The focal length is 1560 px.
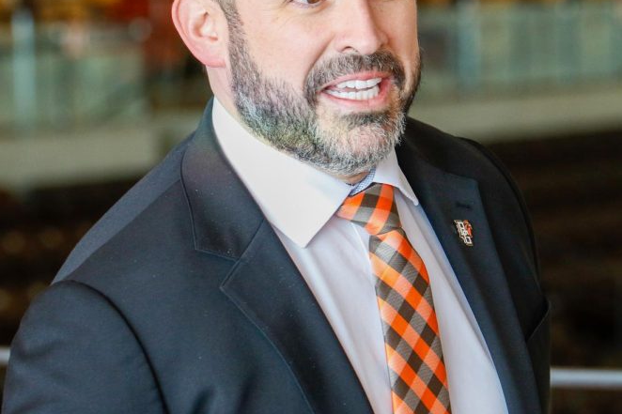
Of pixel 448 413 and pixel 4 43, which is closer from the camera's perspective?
pixel 448 413

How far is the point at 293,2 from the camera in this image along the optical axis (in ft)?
4.08

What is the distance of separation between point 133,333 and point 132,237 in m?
0.10

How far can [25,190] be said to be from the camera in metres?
8.04

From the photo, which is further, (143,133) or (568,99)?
(568,99)

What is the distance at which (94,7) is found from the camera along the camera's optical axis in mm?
9074

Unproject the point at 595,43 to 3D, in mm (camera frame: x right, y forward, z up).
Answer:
(2076, 11368, 1194)

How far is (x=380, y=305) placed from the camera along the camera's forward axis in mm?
1319

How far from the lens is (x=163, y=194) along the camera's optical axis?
131 cm

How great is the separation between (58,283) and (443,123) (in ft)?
30.0

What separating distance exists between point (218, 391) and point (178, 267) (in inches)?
4.3

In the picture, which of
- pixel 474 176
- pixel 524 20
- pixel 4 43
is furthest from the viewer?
pixel 524 20

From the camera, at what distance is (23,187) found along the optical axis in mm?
8152

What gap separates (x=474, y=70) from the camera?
10654 mm

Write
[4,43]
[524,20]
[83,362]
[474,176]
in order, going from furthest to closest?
[524,20] → [4,43] → [474,176] → [83,362]

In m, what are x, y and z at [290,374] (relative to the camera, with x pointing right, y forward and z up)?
(-0.02, 1.22, -0.13)

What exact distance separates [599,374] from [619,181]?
734cm

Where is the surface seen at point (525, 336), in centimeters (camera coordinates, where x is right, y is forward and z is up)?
(20, 143, -12)

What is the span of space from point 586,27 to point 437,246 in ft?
33.2

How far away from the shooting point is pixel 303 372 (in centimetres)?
123

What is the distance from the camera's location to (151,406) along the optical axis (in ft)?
3.88

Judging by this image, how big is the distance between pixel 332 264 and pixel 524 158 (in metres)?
8.85
